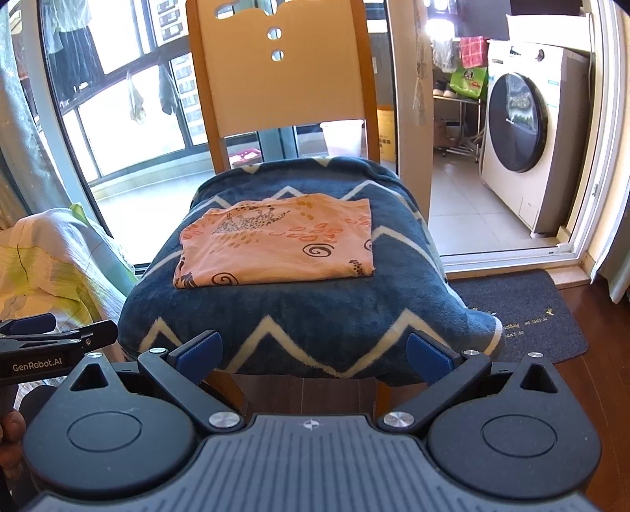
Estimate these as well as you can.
How far is the spot at pixel 65,316 from where the picture was taken? Tell me briefly.
Its depth is about 46.9 centimeters.

The spot at pixel 62,214 is how far from the camera? Tell me briefly.
Approximately 50.2 centimeters.

quick q: the spot at pixel 113,217 under 400 centimeters from the cam?
Yes.

Give me the depth of the spot at pixel 460,67. Tell me briefly.
Roughly 131.2 centimeters from the viewpoint.

how about the spot at pixel 210,259, is it farther than 60 centimeters from the camera
No.

How far apart are the spot at pixel 113,217 and the spot at pixel 62,214 in real space, point to point? Tell me briefly.
Straight line: 178.8 centimeters.

the spot at pixel 403,363 further from lens than the spot at pixel 82,291
No.

